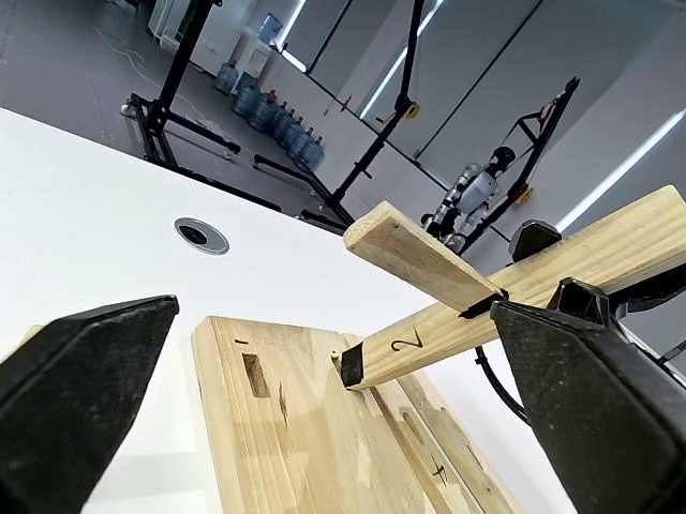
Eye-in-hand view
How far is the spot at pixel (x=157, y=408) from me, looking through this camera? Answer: Approximately 18.8 cm.
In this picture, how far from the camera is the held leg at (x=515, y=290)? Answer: Approximately 19.7 cm.
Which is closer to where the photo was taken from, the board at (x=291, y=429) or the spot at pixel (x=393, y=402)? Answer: The board at (x=291, y=429).
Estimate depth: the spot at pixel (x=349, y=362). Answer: Approximately 27.0 cm.
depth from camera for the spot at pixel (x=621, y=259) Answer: Approximately 17.4 cm.
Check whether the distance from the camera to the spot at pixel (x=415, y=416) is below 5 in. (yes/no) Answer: No.
